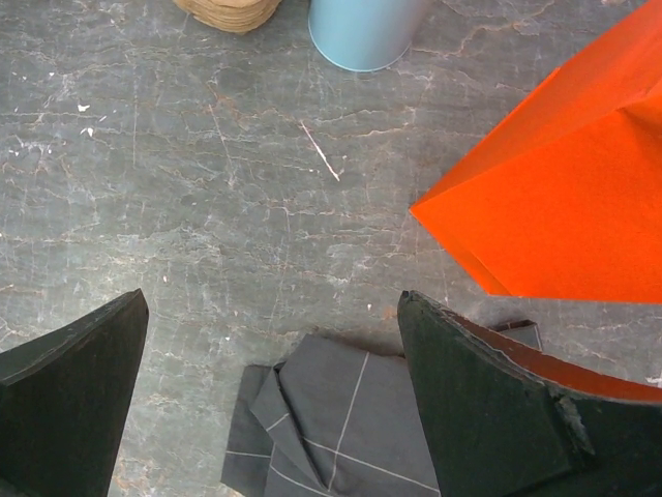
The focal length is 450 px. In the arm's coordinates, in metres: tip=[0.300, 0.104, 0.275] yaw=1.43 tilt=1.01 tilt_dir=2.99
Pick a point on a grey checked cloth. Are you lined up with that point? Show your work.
Grey checked cloth: pixel (325, 430)
Spot straight below the gripper: (267, 303)
Offset right in the picture ≈ 0.046 m
Offset up in the picture ≈ -0.099 m
Picture right, in the arm's axes = (cos(yaw), sin(yaw)) = (cos(1.43), sin(1.43)) = (0.140, 0.990)
Picture up, in the arm's axes = (-sin(yaw), cos(yaw)) = (-0.990, 0.140)
Move = offset right × picture right + offset up × picture up = 0.046 × (0.140, 0.990) + (-0.099) × (-0.990, 0.140) = (0.104, 0.032) m
Target = tip + move = (0.300, 0.104) + (0.104, 0.032) = (0.404, 0.136) m
Distance to move = √(0.104² + 0.032²) = 0.109 m
Lined up (within 0.02 m)? 0.109 ≥ 0.02, so no
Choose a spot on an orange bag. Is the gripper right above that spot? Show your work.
Orange bag: pixel (569, 212)
Spot straight below the gripper: (267, 303)
Offset right in the picture ≈ 0.167 m
Offset up in the picture ≈ 0.050 m
Picture right, in the arm's axes = (cos(yaw), sin(yaw)) = (cos(1.43), sin(1.43)) = (0.140, 0.990)
Picture up, in the arm's axes = (-sin(yaw), cos(yaw)) = (-0.990, 0.140)
Move = offset right × picture right + offset up × picture up = 0.167 × (0.140, 0.990) + 0.050 × (-0.990, 0.140) = (-0.026, 0.172) m
Target = tip + move = (0.300, 0.104) + (-0.026, 0.172) = (0.274, 0.276) m
Distance to move = √((-0.026)² + 0.172²) = 0.174 m
Lined up (within 0.02 m)? 0.174 ≥ 0.02, so no
